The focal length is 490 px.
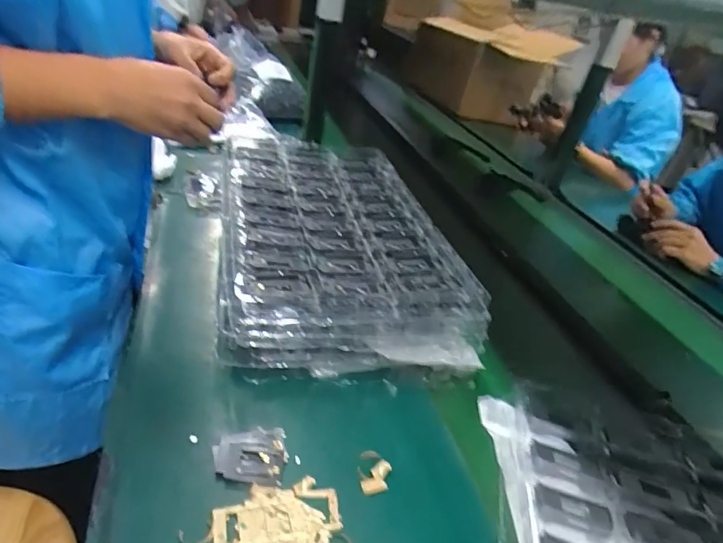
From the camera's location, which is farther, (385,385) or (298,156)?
(298,156)

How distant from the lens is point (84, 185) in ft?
1.747

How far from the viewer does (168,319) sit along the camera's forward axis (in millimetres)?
638

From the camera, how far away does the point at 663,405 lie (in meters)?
0.656

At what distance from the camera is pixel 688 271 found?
1.054 meters

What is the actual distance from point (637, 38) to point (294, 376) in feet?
4.335

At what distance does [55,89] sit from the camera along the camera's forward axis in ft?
1.466

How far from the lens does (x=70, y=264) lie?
1.777 ft

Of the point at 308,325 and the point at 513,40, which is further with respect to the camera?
the point at 513,40

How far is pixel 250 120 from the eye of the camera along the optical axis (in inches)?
52.19

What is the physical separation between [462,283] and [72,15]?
482 millimetres

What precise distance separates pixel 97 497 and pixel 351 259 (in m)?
0.385

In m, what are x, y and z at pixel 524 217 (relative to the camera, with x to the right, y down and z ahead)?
(0.374, -0.116, 1.174)

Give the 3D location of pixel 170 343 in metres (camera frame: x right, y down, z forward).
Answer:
(-0.240, 0.093, 0.591)

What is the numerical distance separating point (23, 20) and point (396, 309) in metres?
0.445

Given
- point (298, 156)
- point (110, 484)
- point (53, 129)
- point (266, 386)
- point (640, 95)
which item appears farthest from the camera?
point (640, 95)

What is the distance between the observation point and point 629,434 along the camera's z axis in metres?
0.587

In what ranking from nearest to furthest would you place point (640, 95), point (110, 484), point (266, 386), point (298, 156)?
point (110, 484)
point (266, 386)
point (298, 156)
point (640, 95)

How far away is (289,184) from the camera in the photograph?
799mm

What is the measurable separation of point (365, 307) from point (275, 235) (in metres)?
0.180

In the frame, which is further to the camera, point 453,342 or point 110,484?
point 453,342

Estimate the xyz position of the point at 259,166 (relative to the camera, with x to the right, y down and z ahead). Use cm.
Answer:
(-18.1, -17.7, 86.2)

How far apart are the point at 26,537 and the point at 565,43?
208.6 cm
